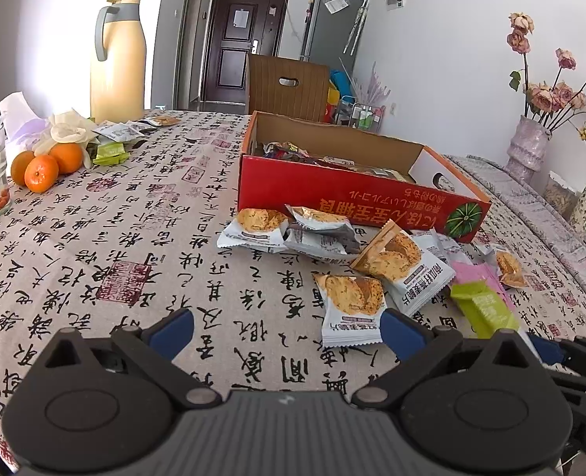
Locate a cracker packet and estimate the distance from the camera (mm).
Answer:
[350,307], 217 mm

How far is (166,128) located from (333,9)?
2.843 metres

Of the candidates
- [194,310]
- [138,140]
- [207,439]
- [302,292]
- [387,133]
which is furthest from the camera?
[387,133]

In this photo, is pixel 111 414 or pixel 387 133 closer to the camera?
pixel 111 414

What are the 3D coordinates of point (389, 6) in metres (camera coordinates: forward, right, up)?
(1.799, 0.827, 1.961)

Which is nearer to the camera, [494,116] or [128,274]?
[128,274]

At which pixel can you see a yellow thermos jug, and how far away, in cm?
(118, 57), 44.6 cm

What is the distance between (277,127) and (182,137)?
18.1cm

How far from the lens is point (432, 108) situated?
1.395 m

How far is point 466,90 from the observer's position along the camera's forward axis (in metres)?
1.090

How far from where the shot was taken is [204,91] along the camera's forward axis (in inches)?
161.17

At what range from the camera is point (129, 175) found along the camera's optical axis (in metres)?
0.349

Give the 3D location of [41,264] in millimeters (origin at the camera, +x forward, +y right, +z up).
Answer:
(192, -229, -24)

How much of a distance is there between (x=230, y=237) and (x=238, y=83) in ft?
15.372

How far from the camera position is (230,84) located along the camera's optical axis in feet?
13.582

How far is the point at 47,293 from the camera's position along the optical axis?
0.560 ft

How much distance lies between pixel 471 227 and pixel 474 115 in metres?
1.067

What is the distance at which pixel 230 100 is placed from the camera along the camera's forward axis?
4258mm

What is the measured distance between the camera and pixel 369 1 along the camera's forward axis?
7.211 ft
